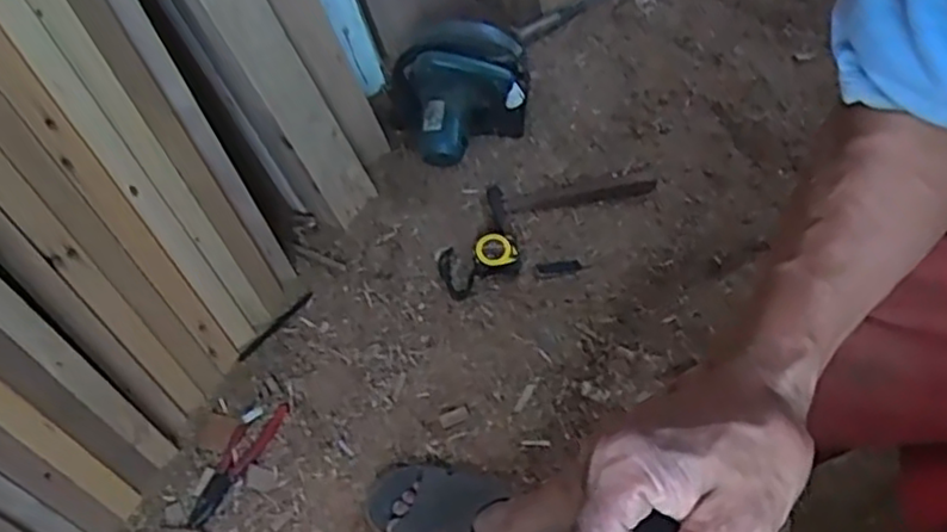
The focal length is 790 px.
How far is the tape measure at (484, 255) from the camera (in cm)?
122.4
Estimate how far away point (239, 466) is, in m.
1.070
